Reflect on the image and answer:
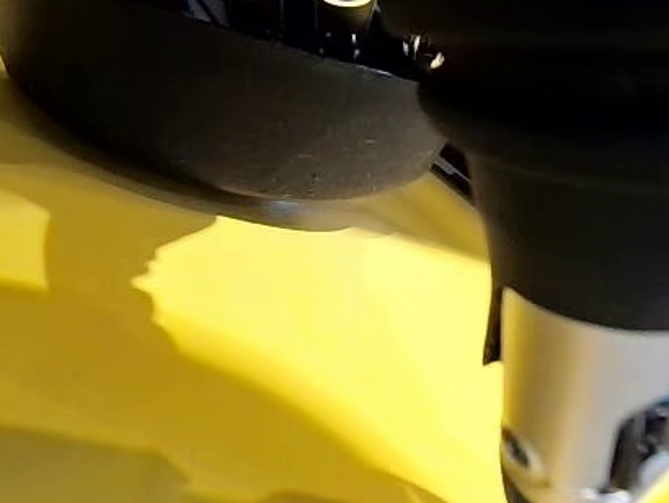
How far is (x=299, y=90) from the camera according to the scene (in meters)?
0.134

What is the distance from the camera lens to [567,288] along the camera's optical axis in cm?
6.8

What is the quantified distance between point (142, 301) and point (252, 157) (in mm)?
54

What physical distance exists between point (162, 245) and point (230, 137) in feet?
0.120

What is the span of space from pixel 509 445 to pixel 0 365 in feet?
0.290

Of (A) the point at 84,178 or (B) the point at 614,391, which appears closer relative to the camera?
(B) the point at 614,391

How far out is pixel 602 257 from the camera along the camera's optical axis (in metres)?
0.063

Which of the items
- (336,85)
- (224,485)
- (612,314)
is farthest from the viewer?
(336,85)

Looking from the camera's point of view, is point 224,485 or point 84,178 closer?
point 224,485

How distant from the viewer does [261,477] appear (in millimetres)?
97

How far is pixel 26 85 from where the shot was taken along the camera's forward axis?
0.150 meters

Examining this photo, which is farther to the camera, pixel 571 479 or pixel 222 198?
pixel 222 198

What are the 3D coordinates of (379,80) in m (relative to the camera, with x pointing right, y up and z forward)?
(0.012, 0.046, 0.136)

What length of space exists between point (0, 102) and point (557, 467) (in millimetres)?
169

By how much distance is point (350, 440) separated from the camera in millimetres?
114

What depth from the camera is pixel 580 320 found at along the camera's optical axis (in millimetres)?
69

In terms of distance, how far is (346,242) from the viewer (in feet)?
0.574

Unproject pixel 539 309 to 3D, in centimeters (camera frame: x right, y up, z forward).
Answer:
(2.7, -0.8, 7.2)

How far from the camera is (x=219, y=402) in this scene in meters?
0.106

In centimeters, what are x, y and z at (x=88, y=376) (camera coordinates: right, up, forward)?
(-4.7, -2.4, 9.5)

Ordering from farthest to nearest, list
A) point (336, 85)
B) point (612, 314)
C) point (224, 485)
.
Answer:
1. point (336, 85)
2. point (224, 485)
3. point (612, 314)

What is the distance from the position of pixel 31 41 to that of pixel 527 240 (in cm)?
14.7

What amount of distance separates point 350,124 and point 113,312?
0.080m
